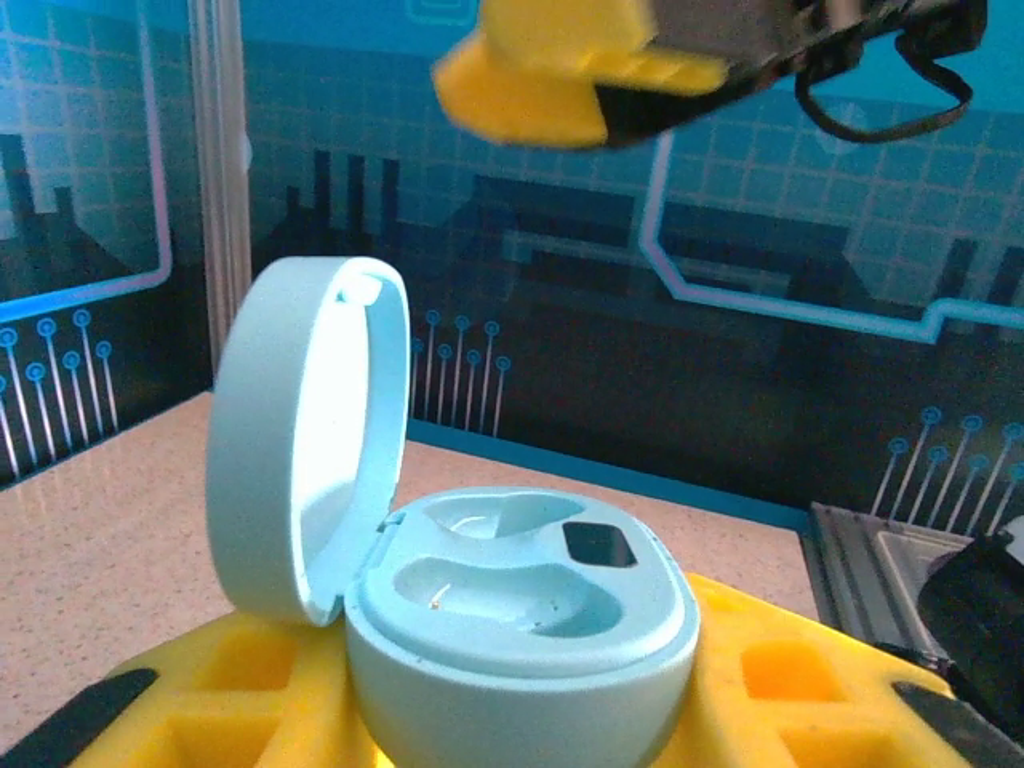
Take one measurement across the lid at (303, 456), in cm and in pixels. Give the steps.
Physical span ≈ 3.7 cm
Opposite edges: (286, 619), (326, 258)
Span in pixels = √((326 − 286)² + (619 − 258)²) = 363 px
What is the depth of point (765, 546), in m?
0.594
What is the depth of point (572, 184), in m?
0.638
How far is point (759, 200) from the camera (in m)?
0.594
